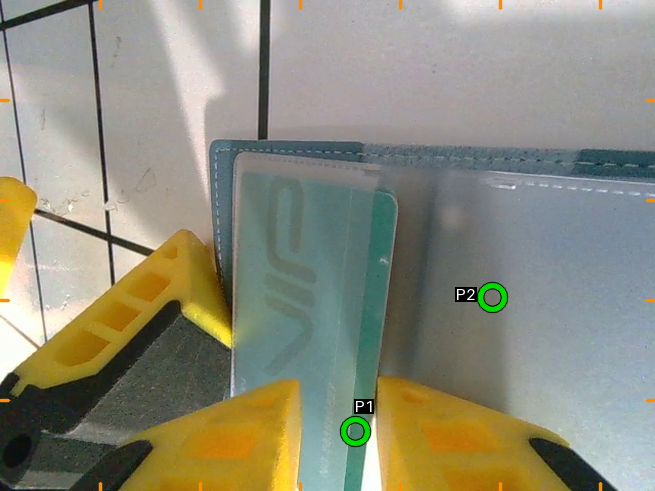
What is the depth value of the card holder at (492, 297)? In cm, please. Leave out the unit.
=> 8.5
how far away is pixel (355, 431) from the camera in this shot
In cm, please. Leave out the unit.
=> 9.7
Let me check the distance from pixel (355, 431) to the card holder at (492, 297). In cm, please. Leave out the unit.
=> 4.6
